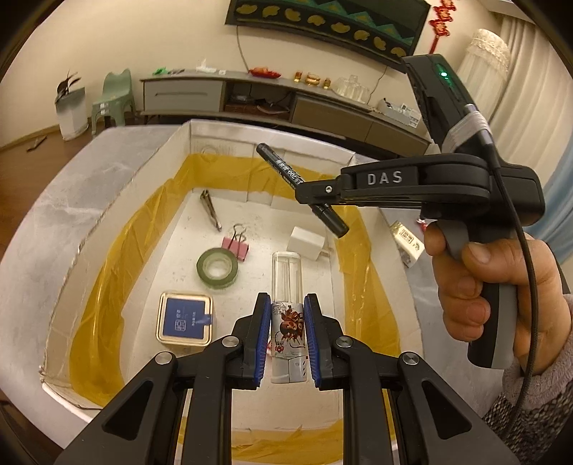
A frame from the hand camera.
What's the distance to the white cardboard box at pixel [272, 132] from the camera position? Approx. 24.7 cm
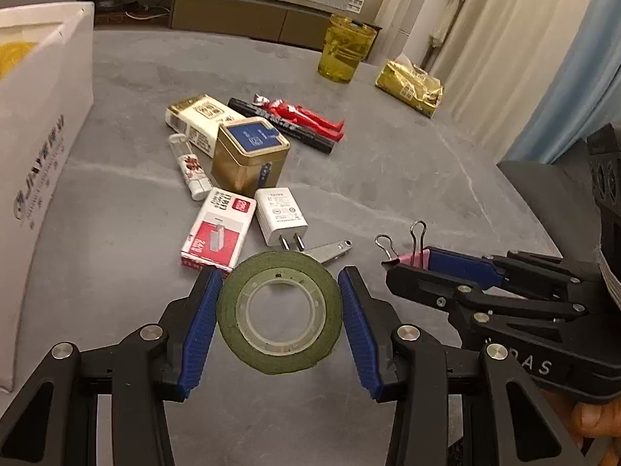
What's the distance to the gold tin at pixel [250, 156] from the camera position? Approx. 22.8 cm
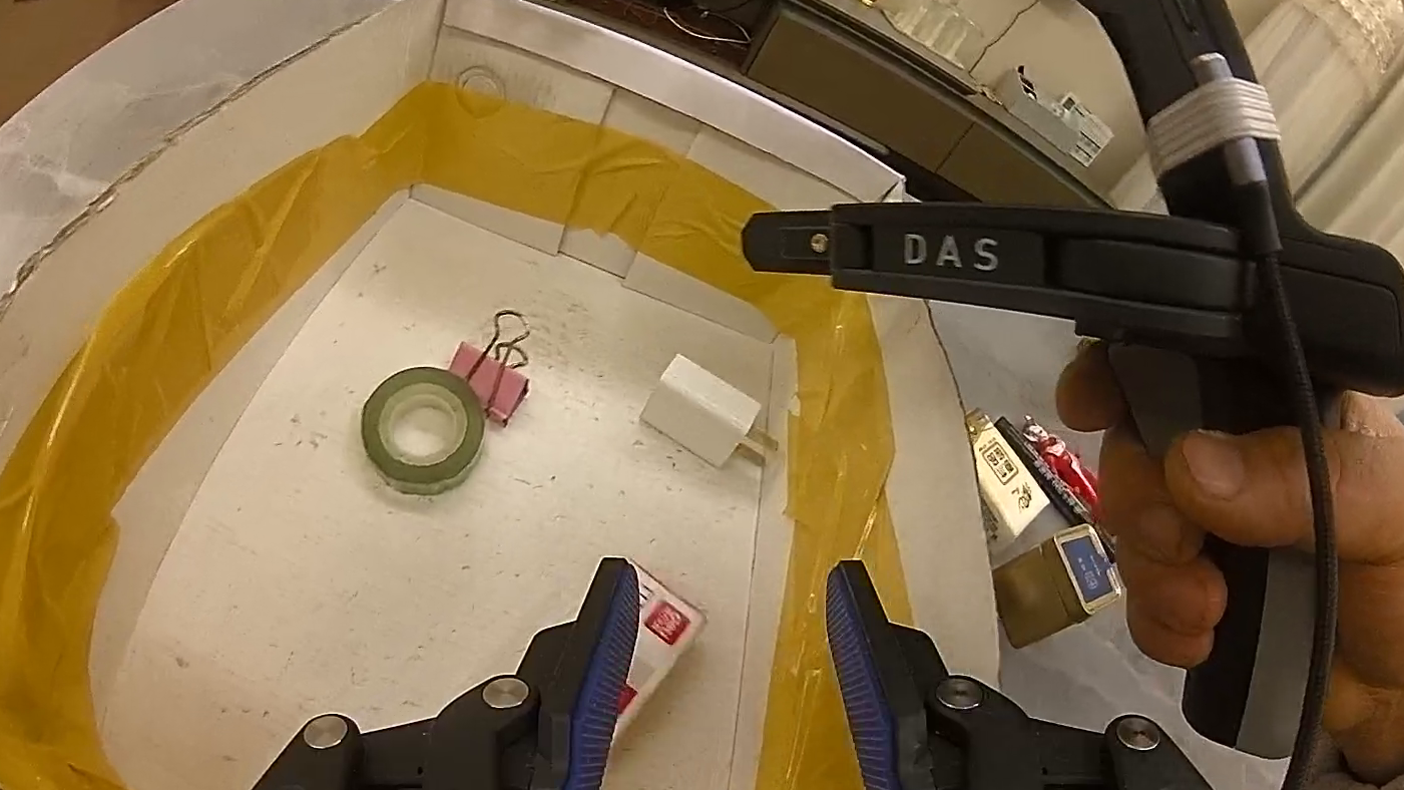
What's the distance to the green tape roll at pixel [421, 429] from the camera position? Approx. 20.8 cm
